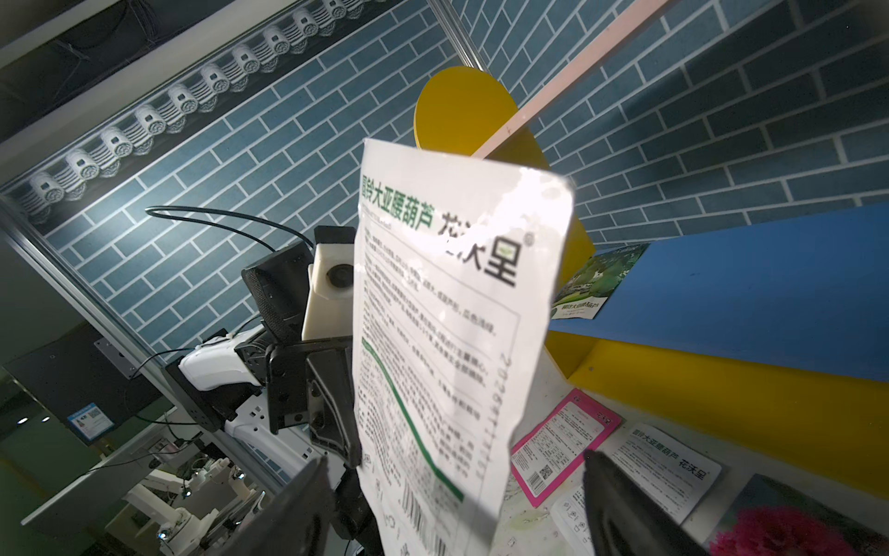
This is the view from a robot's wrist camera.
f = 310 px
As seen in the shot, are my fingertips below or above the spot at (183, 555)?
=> Above.
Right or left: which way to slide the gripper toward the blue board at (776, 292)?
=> Right.
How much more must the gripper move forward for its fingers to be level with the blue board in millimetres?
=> ~201 mm.
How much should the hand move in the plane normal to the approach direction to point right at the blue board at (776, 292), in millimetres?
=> Right: 306 mm, down: 46 mm.
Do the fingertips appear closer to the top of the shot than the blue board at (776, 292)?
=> No.
